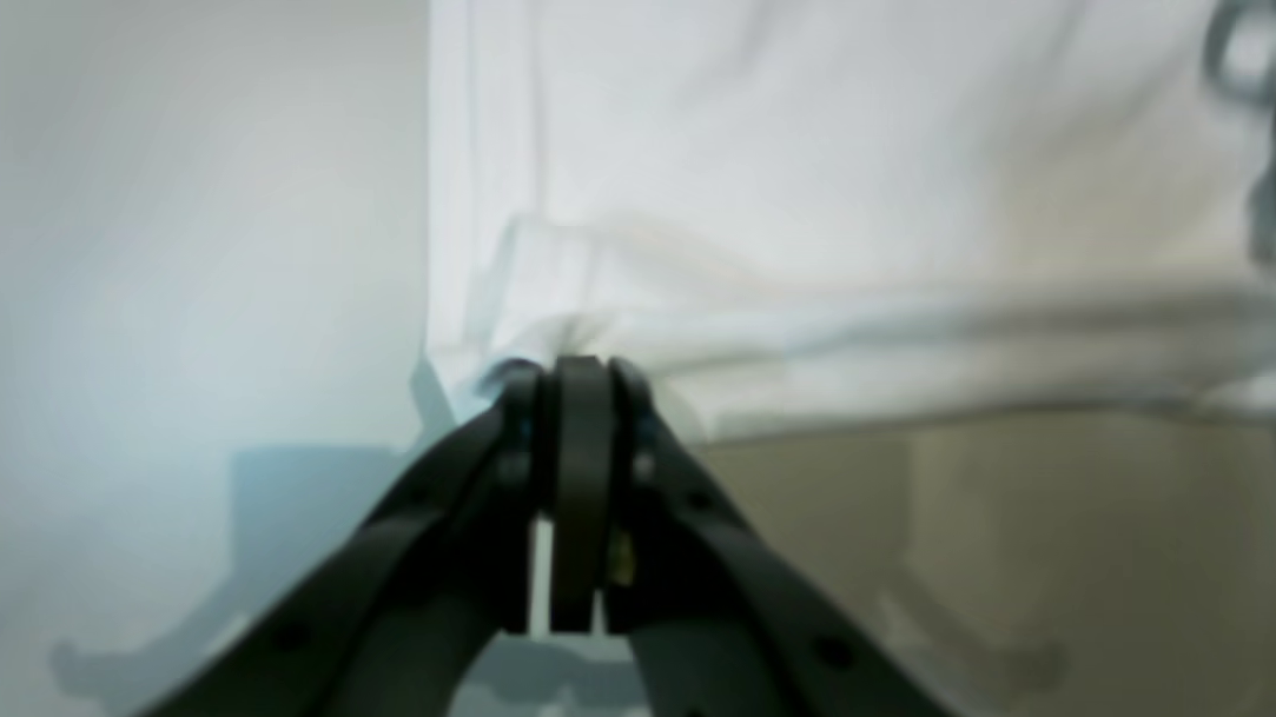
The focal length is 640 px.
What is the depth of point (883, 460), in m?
0.166
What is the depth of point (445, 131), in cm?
16.6
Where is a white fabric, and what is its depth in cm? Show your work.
Position in the image: (873, 207)
Endpoints: (432, 220), (1244, 220)
Size in pixels = 1244 − 432 = 812 px
Physical size ≈ 22.4 cm
Distance = focal length × physical size / size in pixels = 640 × 22.4 / 812 = 17.7 cm
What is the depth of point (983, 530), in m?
0.167
